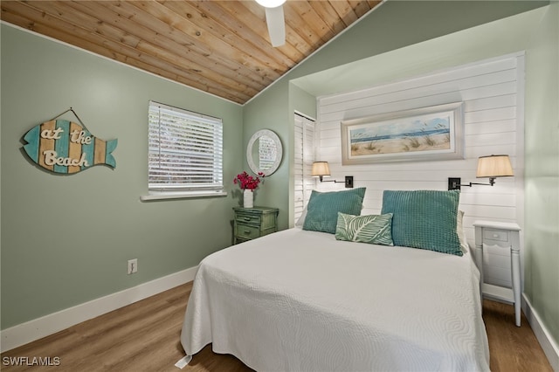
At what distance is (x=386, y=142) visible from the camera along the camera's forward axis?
9.70 feet

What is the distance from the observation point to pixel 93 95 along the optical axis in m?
2.11

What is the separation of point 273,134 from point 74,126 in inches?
77.1

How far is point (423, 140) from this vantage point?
2.74 m

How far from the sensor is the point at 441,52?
2404 millimetres

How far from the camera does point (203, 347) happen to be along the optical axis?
1568mm

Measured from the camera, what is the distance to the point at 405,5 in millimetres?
2320

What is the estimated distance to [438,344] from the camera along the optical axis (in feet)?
2.73

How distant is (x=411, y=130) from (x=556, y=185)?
4.68ft

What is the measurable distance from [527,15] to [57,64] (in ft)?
11.8

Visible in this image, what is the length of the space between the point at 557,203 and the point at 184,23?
294 centimetres

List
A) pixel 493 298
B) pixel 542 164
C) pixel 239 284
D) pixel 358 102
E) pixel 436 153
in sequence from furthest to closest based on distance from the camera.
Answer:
1. pixel 358 102
2. pixel 436 153
3. pixel 493 298
4. pixel 542 164
5. pixel 239 284

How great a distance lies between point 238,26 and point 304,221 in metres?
1.96

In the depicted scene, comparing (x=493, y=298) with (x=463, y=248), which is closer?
(x=463, y=248)

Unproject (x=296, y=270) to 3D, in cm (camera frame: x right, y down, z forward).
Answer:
(10, 49, 146)

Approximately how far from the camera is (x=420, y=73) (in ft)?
9.13

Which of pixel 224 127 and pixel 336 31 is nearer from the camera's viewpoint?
pixel 336 31

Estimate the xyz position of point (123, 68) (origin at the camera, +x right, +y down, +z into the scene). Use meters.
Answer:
(-1.44, -1.09, 2.30)

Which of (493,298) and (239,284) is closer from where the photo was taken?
(239,284)

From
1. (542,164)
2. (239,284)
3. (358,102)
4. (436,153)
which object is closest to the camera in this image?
(239,284)

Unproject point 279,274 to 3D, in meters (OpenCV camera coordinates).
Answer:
(0.00, 0.50, 1.40)

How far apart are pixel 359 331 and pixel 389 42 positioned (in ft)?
8.31

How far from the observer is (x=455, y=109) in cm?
256
